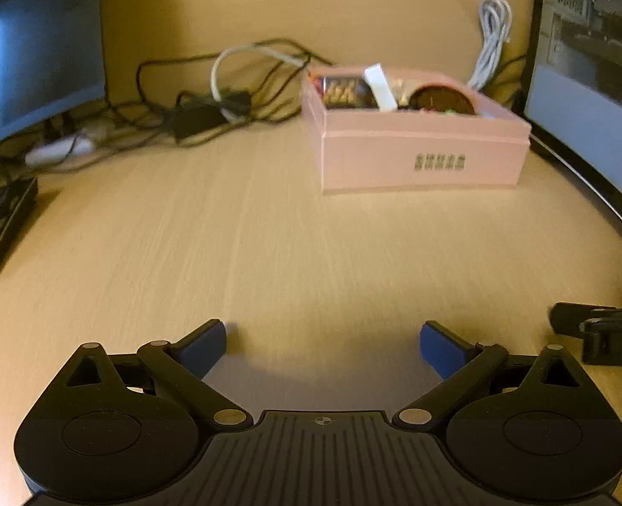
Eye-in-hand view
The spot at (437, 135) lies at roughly 22.6 centimeters from the camera.
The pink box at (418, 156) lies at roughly 24.0 centimeters from the camera.
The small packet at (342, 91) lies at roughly 26.9 centimeters from the camera.
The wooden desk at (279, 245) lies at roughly 21.3 centimeters from the camera.
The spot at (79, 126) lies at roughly 36.7 centimeters from the camera.
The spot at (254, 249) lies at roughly 21.0 centimeters from the camera.
